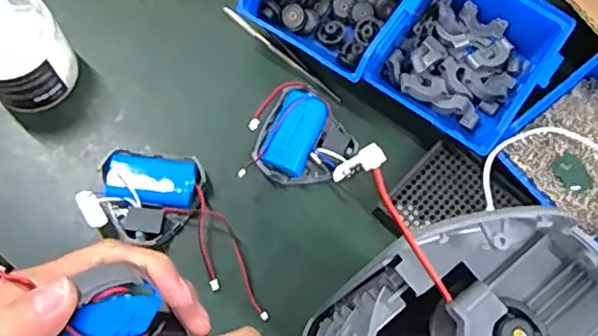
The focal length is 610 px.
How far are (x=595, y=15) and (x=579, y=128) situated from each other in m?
0.088

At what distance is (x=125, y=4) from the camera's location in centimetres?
55.8

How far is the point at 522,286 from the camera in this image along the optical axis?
20.4 cm

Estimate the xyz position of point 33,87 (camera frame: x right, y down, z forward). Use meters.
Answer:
(-0.209, -0.064, 0.478)

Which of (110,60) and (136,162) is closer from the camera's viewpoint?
(136,162)

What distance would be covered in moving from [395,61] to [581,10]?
14.5 cm

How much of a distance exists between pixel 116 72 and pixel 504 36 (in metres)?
0.338

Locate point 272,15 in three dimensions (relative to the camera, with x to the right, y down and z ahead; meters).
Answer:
(-0.023, -0.127, 0.517)

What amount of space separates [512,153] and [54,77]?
0.372 m

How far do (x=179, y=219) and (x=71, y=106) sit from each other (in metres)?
0.143

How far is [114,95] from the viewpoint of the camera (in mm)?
526

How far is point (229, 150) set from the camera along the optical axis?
0.513m

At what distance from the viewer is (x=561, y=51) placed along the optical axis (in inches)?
19.07

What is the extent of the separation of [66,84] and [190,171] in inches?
5.20

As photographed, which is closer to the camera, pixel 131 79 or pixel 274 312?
pixel 274 312

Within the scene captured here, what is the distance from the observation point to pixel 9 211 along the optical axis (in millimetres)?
493

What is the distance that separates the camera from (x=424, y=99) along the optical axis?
1.687 ft

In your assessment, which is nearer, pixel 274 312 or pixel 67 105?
pixel 274 312

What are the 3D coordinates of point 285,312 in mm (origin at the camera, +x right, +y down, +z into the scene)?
(-11, 112, 471)

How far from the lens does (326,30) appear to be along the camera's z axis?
0.538 m

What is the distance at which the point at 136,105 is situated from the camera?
1.721 ft
